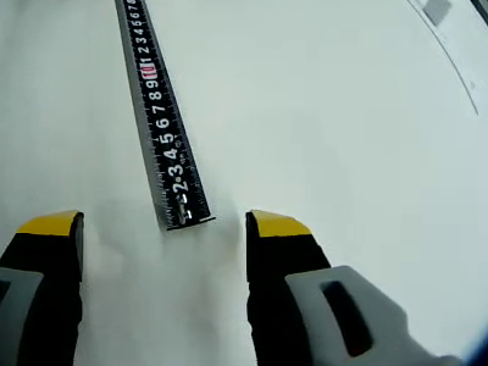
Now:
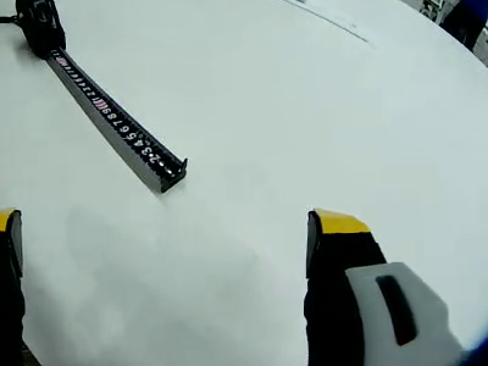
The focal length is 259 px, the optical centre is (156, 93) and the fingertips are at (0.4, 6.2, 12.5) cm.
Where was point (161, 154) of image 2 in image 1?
[191, 185]
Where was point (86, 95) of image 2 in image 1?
[135, 51]
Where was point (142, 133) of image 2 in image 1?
[181, 140]
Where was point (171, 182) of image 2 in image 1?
[183, 226]
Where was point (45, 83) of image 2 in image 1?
[99, 12]
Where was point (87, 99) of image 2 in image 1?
[134, 58]
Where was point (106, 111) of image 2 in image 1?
[151, 85]
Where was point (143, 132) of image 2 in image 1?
[183, 139]
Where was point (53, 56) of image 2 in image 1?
out of view
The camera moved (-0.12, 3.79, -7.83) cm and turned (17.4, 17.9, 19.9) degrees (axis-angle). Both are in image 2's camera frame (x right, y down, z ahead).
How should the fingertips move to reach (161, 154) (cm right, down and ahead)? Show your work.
Same point in image 1: (191, 185)
Lens distortion: small
Corrected for the turn = (191, 185) rotated by (-17.4, -17.9, -19.9) degrees = (159, 278)
Disparity in y = 278 - 154 = 124 px
Pixels from centre = 278 - 93 = 185 px
Depth = (focal length * move down - pixels from centre * move ahead) / disparity = (259 * 3.79 - 185 * (-7.83)) / 124 = (981.61 - (-1448.55)) / 124 = 2430.16 / 124 = 19.6 cm
Right of the camera = (x - centre x) * depth / focal length = (161 - 156) * 19.6 / 259 = 0.4 cm
Down from the camera = (y - centre y) * depth / focal length = (154 - 93) * 19.6 / 259 = 4.6 cm
Offset = (right, down, depth) - fingertips = (0.4, 4.6, 19.6) - (0.4, 6.2, 12.5) = (0.0, -1.6, 7.1) cm
Between the fingers? no
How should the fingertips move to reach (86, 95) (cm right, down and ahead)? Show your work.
Same point in image 1: (135, 51)
Lens distortion: small
Corrected for the turn = (135, 51) rotated by (-17.4, -17.9, -19.9) degrees = (49, 155)
Disparity in y = 155 - 95 = 60 px
Pixels from centre = 155 - 93 = 62 px
Depth = (focal length * move down - pixels from centre * move ahead) / disparity = (259 * 3.79 - 62 * (-7.83)) / 60 = (981.61 - (-485.46)) / 60 = 1467.07 / 60 = 24.5 cm
Right of the camera ≈ -6.9 cm
Down from the camera ≈ 0.2 cm
Offset = (right, down, depth) - fingertips = (-6.9, 0.2, 24.5) - (0.4, 6.2, 12.5) = (-7.3, -6.0, 12.0) cm
Between the fingers? no
